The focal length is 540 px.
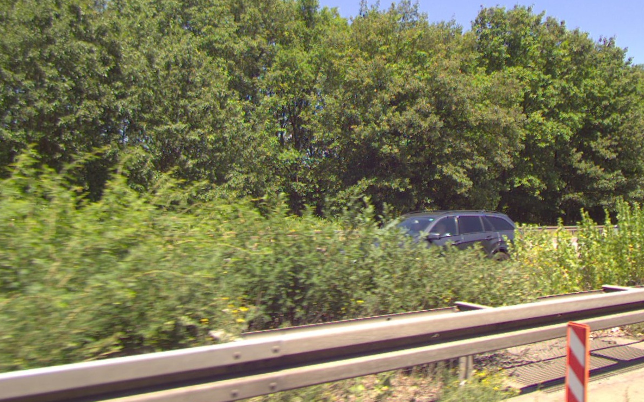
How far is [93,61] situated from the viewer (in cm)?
2348

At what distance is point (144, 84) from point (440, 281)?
27.5 m

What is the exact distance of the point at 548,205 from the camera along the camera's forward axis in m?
55.9

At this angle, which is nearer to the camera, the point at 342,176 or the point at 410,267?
the point at 410,267

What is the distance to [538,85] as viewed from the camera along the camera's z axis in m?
46.7

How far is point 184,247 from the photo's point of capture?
3326 mm

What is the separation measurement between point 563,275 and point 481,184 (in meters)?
39.9

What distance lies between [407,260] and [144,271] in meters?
2.36

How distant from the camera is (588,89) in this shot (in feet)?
184

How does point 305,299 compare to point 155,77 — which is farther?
point 155,77

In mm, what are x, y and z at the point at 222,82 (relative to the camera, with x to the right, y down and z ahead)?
(-5519, -6313, 29752)

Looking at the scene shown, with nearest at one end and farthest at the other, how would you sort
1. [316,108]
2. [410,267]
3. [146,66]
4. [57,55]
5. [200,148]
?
1. [410,267]
2. [57,55]
3. [146,66]
4. [200,148]
5. [316,108]

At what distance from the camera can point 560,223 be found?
7455 millimetres

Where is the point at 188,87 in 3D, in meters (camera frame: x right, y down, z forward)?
(-7.09, -5.81, 28.54)

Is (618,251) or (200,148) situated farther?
(200,148)

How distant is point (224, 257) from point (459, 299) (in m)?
1.85

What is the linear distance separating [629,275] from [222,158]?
27.7 metres

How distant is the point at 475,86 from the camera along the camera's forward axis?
40.5m

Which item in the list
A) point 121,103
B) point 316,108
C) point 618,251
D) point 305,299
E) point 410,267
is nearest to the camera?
point 305,299

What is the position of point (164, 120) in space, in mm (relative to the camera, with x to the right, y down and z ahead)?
(-9079, -4451, 30991)

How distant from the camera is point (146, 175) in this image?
88.3 feet

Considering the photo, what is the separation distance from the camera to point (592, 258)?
7183 millimetres

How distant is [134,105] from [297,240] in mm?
25053
